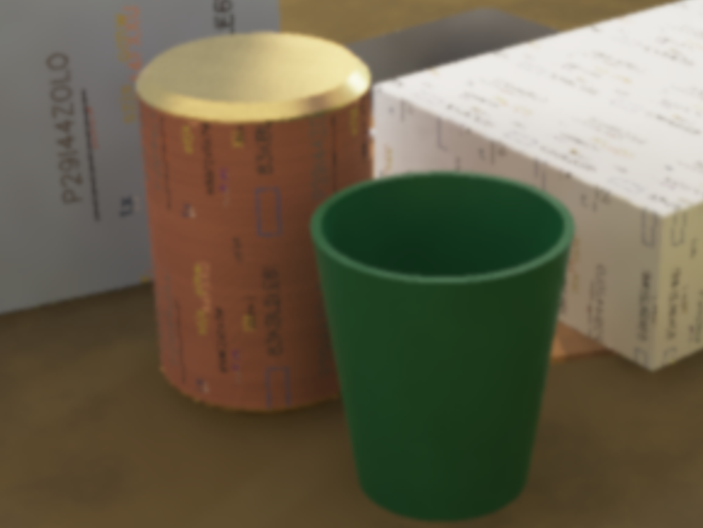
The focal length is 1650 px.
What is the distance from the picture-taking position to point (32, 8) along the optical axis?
1.897 feet

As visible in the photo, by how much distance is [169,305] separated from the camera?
546 mm

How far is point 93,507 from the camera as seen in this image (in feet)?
1.676

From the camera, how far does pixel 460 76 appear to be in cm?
66.4

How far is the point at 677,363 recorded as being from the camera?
579 millimetres

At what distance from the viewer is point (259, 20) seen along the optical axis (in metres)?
0.615

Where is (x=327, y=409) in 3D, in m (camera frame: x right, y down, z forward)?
(-0.008, 0.049, 0.558)

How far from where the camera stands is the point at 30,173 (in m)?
0.602

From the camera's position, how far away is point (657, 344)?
1.853 feet

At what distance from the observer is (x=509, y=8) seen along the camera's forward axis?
0.949 m

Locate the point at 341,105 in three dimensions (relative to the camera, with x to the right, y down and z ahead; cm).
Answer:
(-0.3, -4.9, 51.2)

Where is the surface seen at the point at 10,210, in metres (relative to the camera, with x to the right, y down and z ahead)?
(-0.122, -0.019, 0.604)
